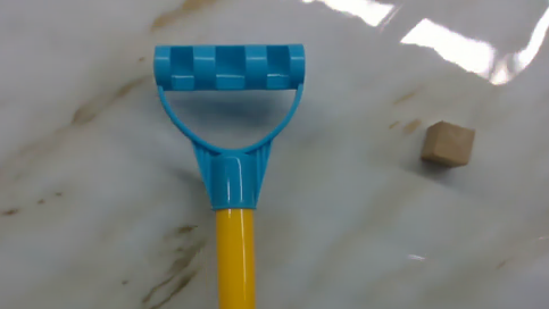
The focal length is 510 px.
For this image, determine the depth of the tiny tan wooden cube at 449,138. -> About 27.7 cm.
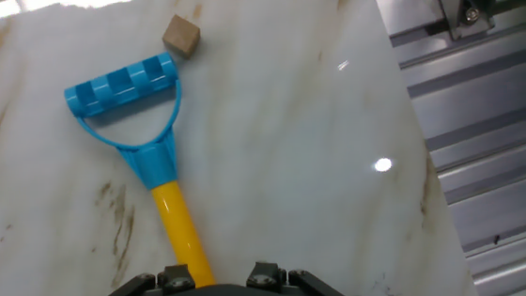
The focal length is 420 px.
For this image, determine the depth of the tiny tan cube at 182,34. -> About 28.8 cm.
